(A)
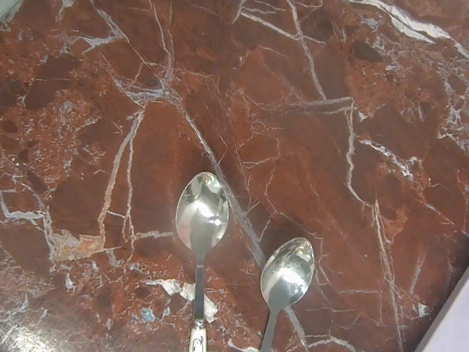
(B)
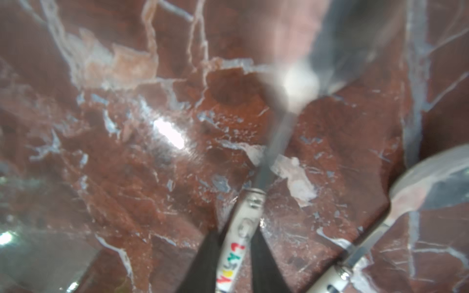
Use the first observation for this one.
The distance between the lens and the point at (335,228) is 26.3 centimeters.
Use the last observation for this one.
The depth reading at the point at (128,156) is 7.7 centimeters.
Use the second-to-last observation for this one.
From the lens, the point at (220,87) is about 25.4 centimeters away.
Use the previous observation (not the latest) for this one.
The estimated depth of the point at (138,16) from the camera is 24.7 centimeters.
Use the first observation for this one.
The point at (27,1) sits 23.1 centimeters from the camera.
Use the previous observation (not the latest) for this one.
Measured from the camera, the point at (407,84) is 28.9 centimeters away.
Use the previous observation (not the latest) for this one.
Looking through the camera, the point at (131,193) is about 23.3 centimeters away.
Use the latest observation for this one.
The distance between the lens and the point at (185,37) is 6.0 centimeters.
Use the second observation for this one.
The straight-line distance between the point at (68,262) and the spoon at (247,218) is 12.1 centimeters.
